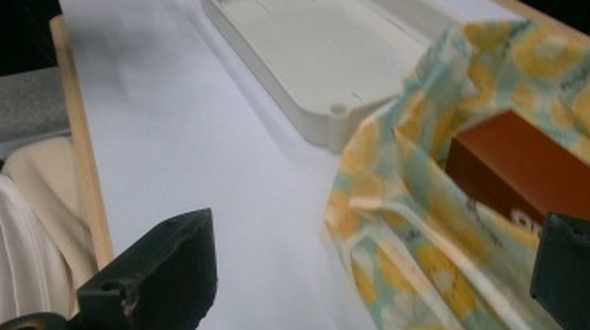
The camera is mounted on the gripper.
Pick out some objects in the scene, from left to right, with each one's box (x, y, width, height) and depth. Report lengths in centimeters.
1. cream cloth: [2, 137, 96, 150], 33.0 cm
2. white plastic tray: [203, 0, 254, 153], 39.1 cm

